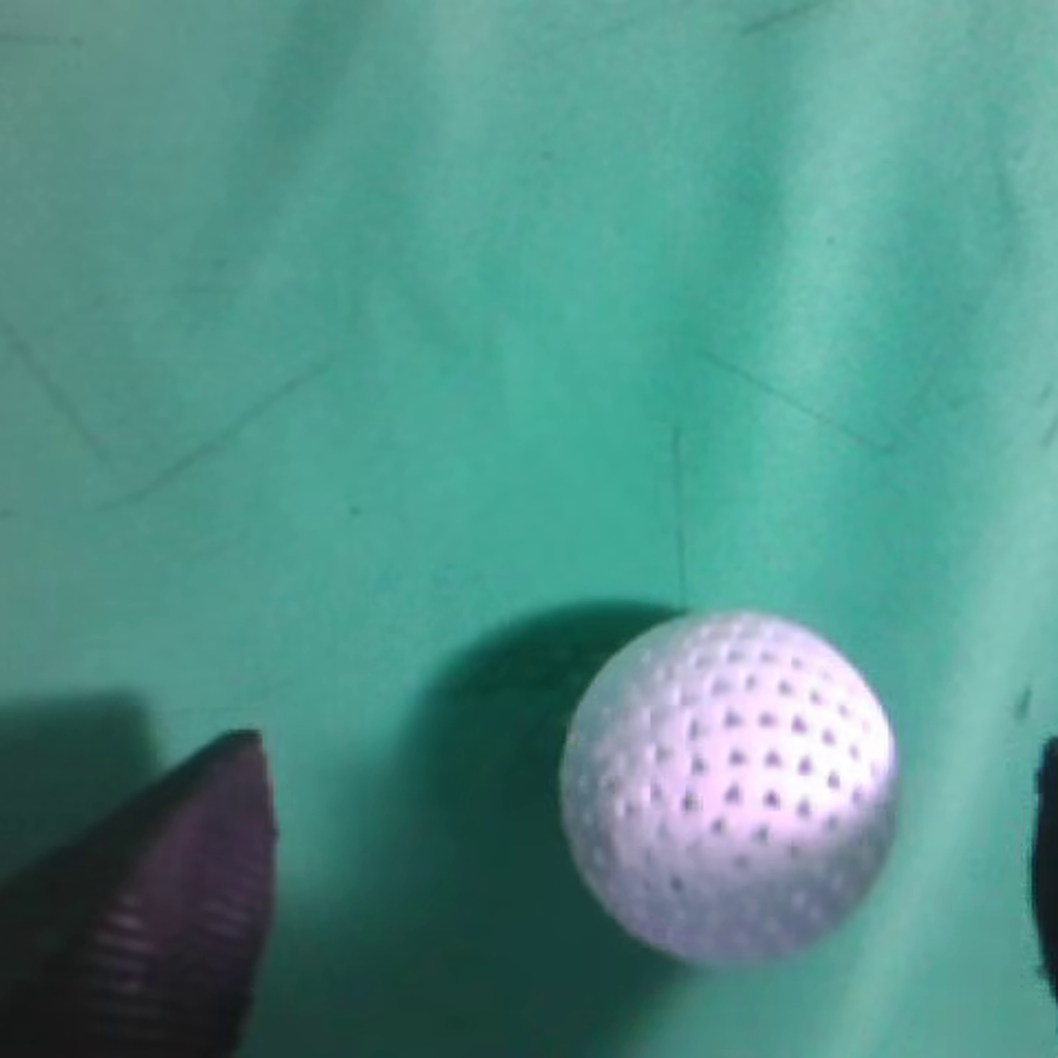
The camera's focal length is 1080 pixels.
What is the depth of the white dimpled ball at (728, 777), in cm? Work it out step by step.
Physical size ≈ 3.6 cm
Opposite edges: (728, 613), (728, 962)
Size in the image = 962 − 613 = 349 px
Depth = focal length × physical size / size in the image = 1080 × 3.6 / 349 = 11.1 cm
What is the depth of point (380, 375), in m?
0.143
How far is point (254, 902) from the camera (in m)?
0.098
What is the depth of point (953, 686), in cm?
15.7
